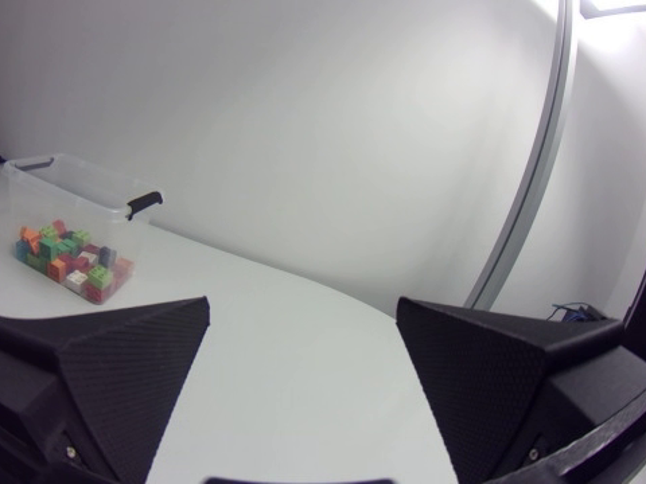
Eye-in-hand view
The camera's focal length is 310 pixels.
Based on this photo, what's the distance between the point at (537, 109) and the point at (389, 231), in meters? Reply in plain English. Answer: The Euclidean distance from the point at (537, 109) to the point at (389, 231) measures 0.681 meters.
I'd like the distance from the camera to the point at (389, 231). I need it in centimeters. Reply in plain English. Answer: From the viewpoint of this photo, the point at (389, 231) is 85.1 centimeters away.
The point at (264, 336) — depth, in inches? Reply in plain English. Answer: Looking through the camera, the point at (264, 336) is about 20.7 inches away.
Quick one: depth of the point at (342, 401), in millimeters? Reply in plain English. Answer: The camera sees the point at (342, 401) at a depth of 442 millimeters.
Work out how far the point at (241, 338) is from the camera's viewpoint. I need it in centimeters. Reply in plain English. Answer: The point at (241, 338) appears at a camera distance of 49.7 centimeters.
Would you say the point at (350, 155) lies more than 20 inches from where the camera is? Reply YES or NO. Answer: YES
